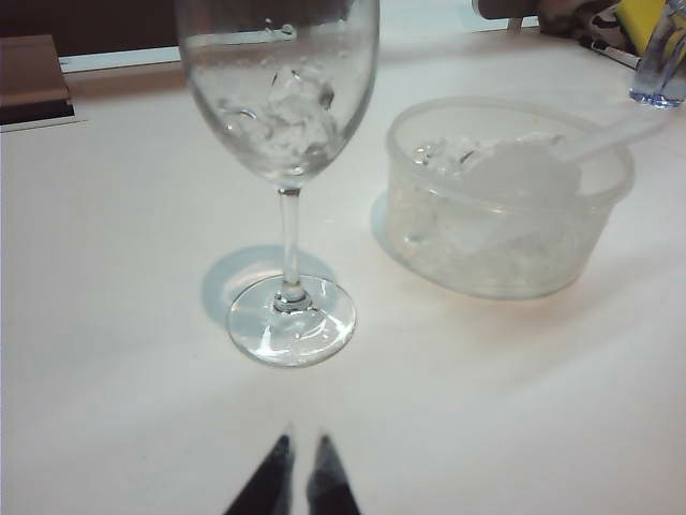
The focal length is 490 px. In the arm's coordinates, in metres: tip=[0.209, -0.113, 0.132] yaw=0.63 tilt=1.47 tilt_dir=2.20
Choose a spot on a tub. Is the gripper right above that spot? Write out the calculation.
Tub: at (504, 231)
Spot straight below the gripper: below the image
Error right in the image: about 0.092 m
Error up in the image: about 0.179 m
Image right, in the arm's axes = (cos(yaw), sin(yaw)) = (cos(0.63), sin(0.63)) = (0.808, 0.589)
Image up, in the arm's axes = (-sin(yaw), cos(yaw)) = (-0.589, 0.808)
Move = error right * image right + error up * image up = 0.092 * (0.808, 0.589) + 0.179 * (-0.589, 0.808) = (-0.031, 0.199) m
Target = tip + move = (0.209, -0.113) + (-0.031, 0.199) = (0.178, 0.086) m
Distance to move = sqrt((-0.031)^2 + 0.199^2) = 0.201 m
Lined up (within 0.02 m)? 0.201 >= 0.02, so no
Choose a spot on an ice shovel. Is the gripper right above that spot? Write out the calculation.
Ice shovel: at (527, 168)
Spot straight below the gripper: below the image
Error right in the image: about 0.127 m
Error up in the image: about 0.259 m
Image right, in the arm's axes = (cos(yaw), sin(yaw)) = (cos(0.63), sin(0.63)) = (0.808, 0.589)
Image up, in the arm's axes = (-sin(yaw), cos(yaw)) = (-0.589, 0.808)
Move = error right * image right + error up * image up = 0.127 * (0.808, 0.589) + 0.259 * (-0.589, 0.808) = (-0.050, 0.284) m
Target = tip + move = (0.209, -0.113) + (-0.050, 0.284) = (0.159, 0.171) m
Distance to move = sqrt((-0.050)^2 + 0.284^2) = 0.288 m
Lined up (within 0.02 m)? 0.288 >= 0.02, so no
